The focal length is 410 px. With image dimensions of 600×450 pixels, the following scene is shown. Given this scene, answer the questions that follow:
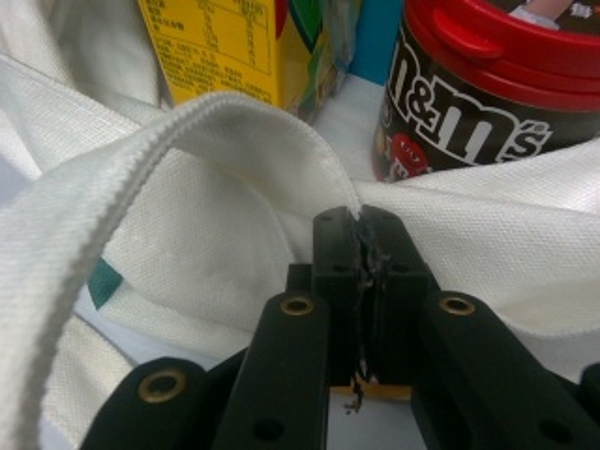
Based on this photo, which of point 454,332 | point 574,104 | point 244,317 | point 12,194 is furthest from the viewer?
point 12,194

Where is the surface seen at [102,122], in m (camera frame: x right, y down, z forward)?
(-0.038, -0.019, 0.078)

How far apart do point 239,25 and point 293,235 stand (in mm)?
56

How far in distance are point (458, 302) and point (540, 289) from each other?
40 millimetres

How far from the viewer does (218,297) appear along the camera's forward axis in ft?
0.36

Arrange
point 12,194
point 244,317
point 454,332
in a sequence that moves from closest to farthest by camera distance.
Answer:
point 454,332, point 244,317, point 12,194

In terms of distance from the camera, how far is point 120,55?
0.15m

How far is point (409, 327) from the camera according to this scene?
72 mm

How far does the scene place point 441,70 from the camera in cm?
9.1

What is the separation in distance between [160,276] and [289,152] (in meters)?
0.05

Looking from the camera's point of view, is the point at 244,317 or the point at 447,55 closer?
the point at 447,55

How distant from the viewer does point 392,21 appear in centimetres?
15.0

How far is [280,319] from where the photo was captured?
0.212 feet

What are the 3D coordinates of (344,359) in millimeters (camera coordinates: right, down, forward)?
(8, 24, 73)

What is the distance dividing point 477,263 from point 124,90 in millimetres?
132

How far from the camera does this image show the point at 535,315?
0.09 metres

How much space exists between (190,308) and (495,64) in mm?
92

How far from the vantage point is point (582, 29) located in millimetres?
72

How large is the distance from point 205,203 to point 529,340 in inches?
3.11

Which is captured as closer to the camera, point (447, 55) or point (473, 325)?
point (473, 325)

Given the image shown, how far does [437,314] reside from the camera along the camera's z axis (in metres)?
0.07

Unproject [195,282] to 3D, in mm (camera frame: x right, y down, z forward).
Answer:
(-27, 15, 106)

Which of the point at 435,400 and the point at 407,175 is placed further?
the point at 407,175
